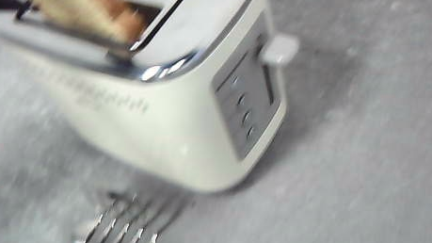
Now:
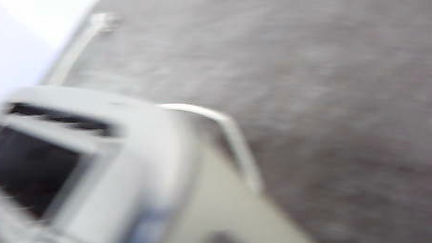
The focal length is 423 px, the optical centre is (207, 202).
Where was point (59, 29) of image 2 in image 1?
out of view
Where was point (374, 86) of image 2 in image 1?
[297, 5]
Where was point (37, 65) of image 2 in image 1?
out of view
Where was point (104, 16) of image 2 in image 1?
out of view
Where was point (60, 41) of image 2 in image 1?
out of view
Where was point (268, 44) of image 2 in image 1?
out of view
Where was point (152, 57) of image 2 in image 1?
out of view
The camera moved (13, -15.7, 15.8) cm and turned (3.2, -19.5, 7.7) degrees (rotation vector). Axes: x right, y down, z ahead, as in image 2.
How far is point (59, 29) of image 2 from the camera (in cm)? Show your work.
Same point in image 1: out of view, so can't triangulate
Depth ≈ 82.8 cm
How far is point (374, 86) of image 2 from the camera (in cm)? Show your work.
Same point in image 1: (297, 5)
Lens distortion: small
Corrected for the turn = (297, 5) rotated by (-3.2, 19.5, -7.7) degrees = (430, -12)
Disparity in y = -12 − 86 = -98 px
Pixels from centre = -12 − 202 = -214 px
Depth = (focal length × move down − pixels from centre × move ahead) ÷ disparity = (423 × (-15.7) − (-214) × 15.8) ÷ (-98) = (-6641.1 − (-3381.2)) ÷ (-98) = -3259.9 ÷ (-98) = 33.3 cm
